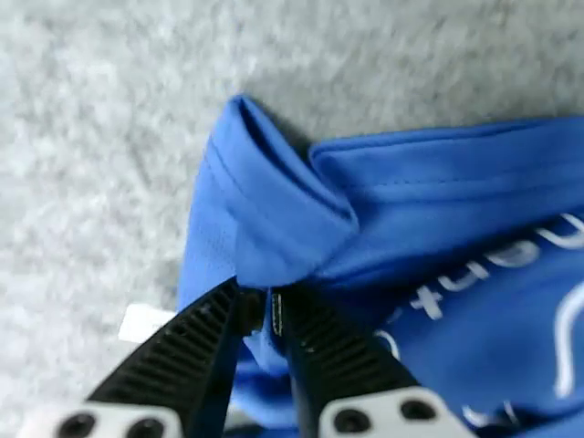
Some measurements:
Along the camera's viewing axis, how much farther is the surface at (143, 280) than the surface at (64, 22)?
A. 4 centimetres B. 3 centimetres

A

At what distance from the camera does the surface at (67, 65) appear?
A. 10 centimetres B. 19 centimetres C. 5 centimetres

A

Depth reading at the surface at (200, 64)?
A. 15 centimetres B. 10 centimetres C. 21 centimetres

B

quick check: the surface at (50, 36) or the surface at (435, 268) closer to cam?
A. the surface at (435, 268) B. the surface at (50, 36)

B

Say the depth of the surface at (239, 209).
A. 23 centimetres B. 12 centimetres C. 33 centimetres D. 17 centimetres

B

